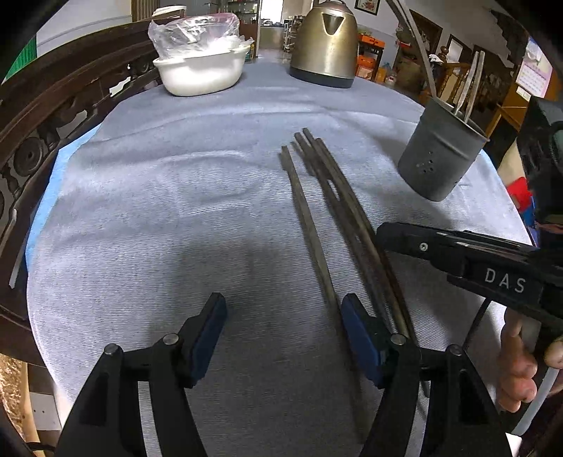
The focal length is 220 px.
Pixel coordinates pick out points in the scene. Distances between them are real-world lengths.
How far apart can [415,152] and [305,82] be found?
323 millimetres

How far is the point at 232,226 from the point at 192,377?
0.109m

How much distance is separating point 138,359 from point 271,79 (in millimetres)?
490

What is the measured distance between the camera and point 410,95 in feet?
9.275

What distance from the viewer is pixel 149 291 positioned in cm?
12.0

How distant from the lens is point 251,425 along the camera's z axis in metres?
0.086

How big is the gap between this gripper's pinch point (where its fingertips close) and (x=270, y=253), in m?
0.031

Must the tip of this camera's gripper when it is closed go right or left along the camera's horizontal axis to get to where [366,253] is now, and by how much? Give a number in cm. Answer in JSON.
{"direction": "right", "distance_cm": 6.3}

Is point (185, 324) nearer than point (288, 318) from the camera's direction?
Yes

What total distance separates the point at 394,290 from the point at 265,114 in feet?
0.837

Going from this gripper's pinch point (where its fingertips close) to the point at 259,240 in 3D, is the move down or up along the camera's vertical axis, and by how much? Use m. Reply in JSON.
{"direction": "up", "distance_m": 0.036}

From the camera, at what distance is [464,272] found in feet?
0.242

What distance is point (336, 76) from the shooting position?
35.0cm

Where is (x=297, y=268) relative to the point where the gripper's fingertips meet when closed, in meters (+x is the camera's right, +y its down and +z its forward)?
(0.011, -0.018, 0.010)

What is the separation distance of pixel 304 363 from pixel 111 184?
23.1 centimetres

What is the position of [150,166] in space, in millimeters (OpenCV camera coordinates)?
(-128, -74, 175)

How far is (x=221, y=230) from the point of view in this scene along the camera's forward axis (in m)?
0.150

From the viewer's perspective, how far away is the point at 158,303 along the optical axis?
11.7 centimetres

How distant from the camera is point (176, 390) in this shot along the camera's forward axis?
0.048 m

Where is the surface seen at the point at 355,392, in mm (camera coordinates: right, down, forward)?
(44, 90, 100)

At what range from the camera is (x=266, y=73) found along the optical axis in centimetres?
38.9

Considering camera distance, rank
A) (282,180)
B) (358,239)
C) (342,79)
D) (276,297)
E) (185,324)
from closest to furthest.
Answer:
(185,324)
(276,297)
(358,239)
(282,180)
(342,79)

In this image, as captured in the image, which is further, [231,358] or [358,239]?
[358,239]

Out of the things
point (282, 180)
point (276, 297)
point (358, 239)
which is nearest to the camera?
point (276, 297)

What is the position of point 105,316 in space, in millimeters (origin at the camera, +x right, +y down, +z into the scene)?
(-120, 51, 105)

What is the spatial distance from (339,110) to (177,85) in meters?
0.275

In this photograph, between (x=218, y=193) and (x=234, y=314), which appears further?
(x=218, y=193)
